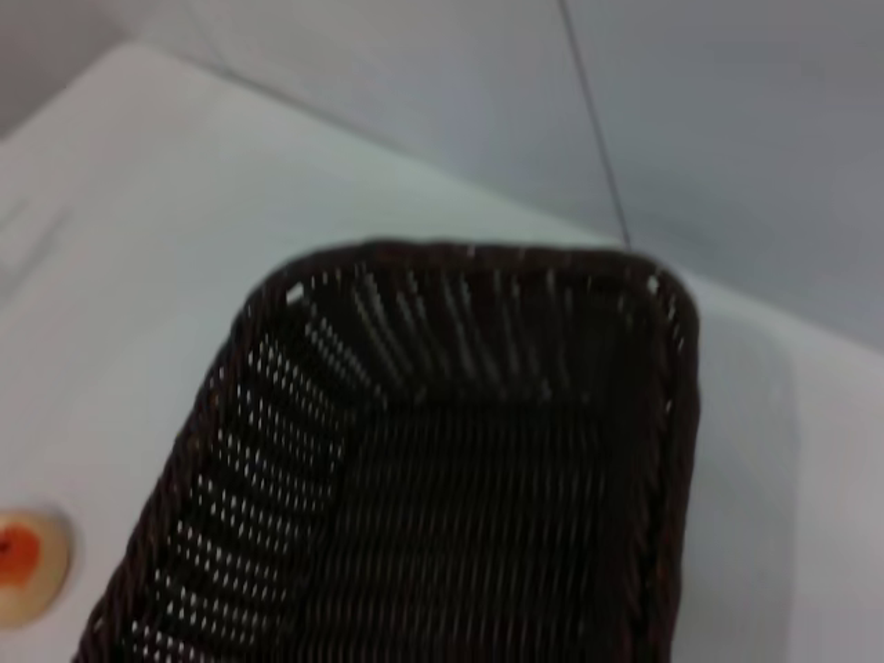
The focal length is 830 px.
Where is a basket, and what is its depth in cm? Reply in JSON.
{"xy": [431, 462], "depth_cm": 41.1}
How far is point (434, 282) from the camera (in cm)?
37.5
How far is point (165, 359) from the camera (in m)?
0.525
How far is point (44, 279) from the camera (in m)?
0.616
